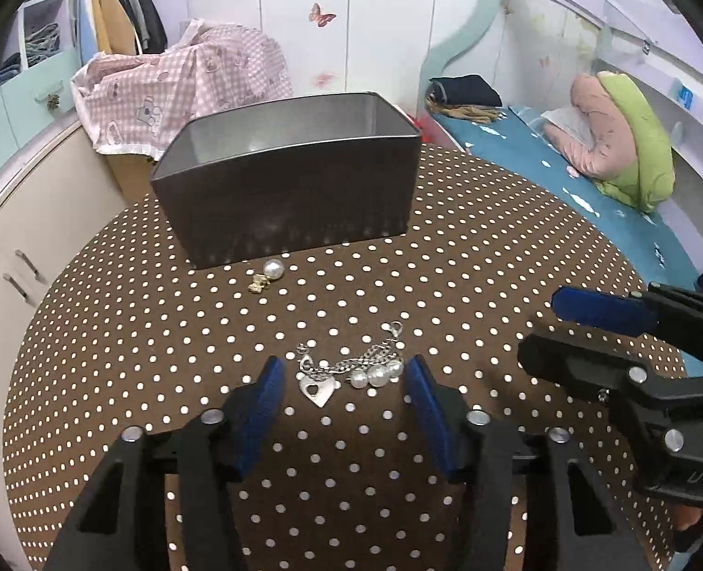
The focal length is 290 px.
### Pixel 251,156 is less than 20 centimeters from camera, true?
Yes

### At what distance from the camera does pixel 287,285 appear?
Approximately 15.8 centimeters

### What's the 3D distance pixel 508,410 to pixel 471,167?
Approximately 22.1 centimeters

